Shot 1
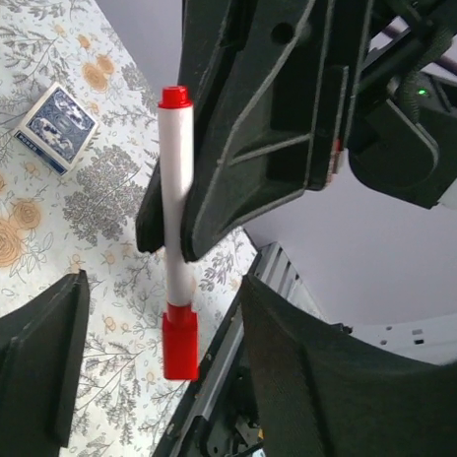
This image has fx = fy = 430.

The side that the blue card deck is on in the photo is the left.
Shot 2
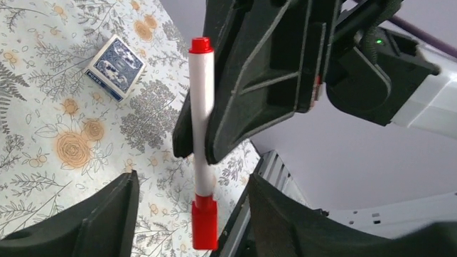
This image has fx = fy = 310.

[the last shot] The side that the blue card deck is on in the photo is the left.
